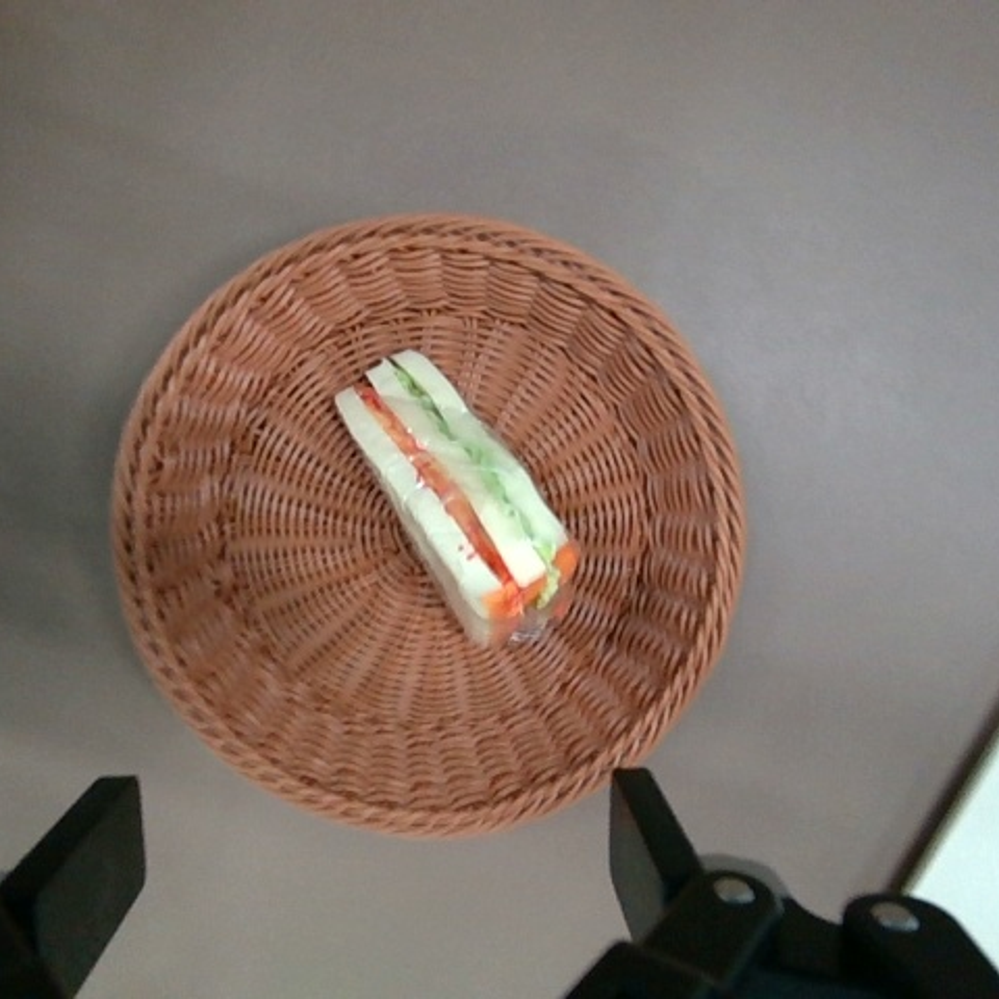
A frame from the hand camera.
(1) Direction in the image for moving the round reddish-brown basket at (229, 687) to the sandwich? Answer up or down.
Solution: Up.
(2) Where the sandwich is the reference, is the round reddish-brown basket at (229, 687) right or left of it in the photo?
Solution: Left.
(3) Is the round reddish-brown basket at (229, 687) wider than 70 cm in width? Answer yes or no.
Solution: No.
